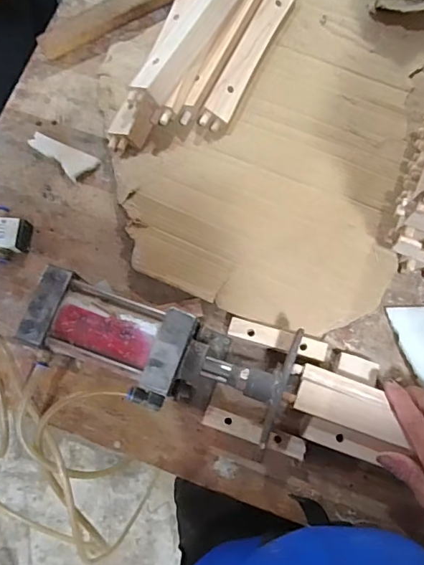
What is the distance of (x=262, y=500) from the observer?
1.759ft

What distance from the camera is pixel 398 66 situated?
68.7cm

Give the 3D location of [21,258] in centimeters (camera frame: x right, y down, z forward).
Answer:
(-25.8, -3.2, 63.1)

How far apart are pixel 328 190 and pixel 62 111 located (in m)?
0.404

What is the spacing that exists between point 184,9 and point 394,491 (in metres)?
0.712

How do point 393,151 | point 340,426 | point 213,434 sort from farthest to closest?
point 393,151 → point 213,434 → point 340,426

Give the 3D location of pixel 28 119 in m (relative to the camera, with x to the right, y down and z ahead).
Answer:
(-0.268, -0.238, 0.686)

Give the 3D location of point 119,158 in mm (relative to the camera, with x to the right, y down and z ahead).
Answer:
(-129, -174, 651)

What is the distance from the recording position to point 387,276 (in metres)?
0.594

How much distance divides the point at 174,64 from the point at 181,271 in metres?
0.280

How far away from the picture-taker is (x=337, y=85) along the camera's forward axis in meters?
0.684

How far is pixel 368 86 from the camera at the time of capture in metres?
0.685

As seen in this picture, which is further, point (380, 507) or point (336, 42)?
point (336, 42)

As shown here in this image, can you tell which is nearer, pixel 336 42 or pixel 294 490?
pixel 294 490

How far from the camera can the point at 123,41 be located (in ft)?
2.354

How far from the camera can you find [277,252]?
1.989ft

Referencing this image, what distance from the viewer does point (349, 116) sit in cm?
67.1

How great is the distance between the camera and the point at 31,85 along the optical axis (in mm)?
702

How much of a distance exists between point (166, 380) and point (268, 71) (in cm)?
48.1

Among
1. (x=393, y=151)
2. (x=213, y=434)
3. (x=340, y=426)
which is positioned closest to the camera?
(x=340, y=426)

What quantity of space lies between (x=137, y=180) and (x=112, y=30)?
26.2 centimetres

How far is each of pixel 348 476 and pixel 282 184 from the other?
38.7cm

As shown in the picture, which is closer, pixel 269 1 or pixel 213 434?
pixel 213 434
